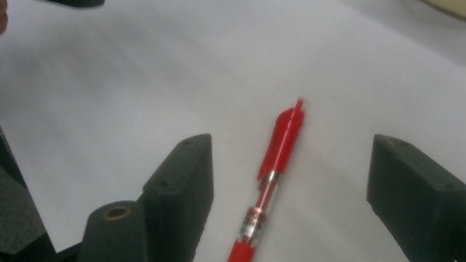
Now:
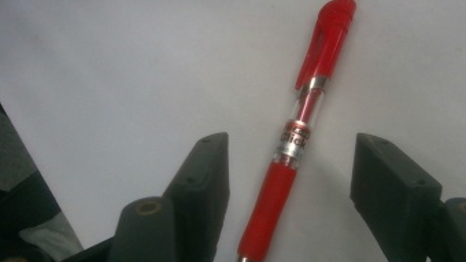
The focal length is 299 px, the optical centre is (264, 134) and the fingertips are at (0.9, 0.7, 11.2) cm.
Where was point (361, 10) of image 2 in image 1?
[310, 115]
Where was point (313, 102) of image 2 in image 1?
[269, 192]
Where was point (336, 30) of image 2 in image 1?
[288, 135]
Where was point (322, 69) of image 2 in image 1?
[278, 164]
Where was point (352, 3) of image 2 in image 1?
[302, 114]
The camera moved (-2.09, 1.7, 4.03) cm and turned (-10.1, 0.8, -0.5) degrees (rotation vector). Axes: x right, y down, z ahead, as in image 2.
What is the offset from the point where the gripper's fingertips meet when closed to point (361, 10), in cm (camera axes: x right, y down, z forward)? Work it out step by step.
In image 1: (310, 115)
Lens distortion: small
Without the rotation = (310, 115) rotated by (10.1, -0.8, 0.5) degrees = (307, 61)
Shift in x = 307 - 361 = -54 px
Pixels from centre = 307 - 264 = 43 px
Depth = (focal length * move right - pixels from centre * move ahead) / shift = (299 * (-2.09) - 43 * 4.03) / (-54) = (-624.91 - 173.29) / (-54) = -798.2 / (-54) = 14.8 cm
Right of the camera = (x - centre x) * depth / focal length = (361 - 264) * 14.8 / 299 = 4.8 cm
Down from the camera = (y - centre y) * depth / focal length = (10 - 134) * 14.8 / 299 = -6.1 cm
From the fingertips = (right, down, depth) - fingertips = (4.8, -6.1, 14.8) - (0.9, 0.7, 11.2) = (3.9, -6.8, 3.6) cm
Between the fingers? no
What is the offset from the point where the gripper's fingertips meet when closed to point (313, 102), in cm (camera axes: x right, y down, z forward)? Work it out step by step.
In image 1: (269, 192)
Lens distortion: small
Without the rotation = (269, 192) rotated by (10.1, -0.8, 0.5) degrees = (264, 139)
Shift in x = 264 - 313 = -49 px
Pixels from centre = 264 - 264 = 0 px
Depth = (focal length * move right - pixels from centre * move ahead) / shift = (299 * (-2.09) - 0 * 4.03) / (-49) = (-624.91 - 0) / (-49) = -624.91 / (-49) = 12.8 cm
Right of the camera = (x - centre x) * depth / focal length = (313 - 264) * 12.8 / 299 = 2.1 cm
Down from the camera = (y - centre y) * depth / focal length = (102 - 134) * 12.8 / 299 = -1.4 cm
From the fingertips = (right, down, depth) - fingertips = (2.1, -1.4, 12.8) - (0.9, 0.7, 11.2) = (1.2, -2.1, 1.6) cm
Between the fingers? no
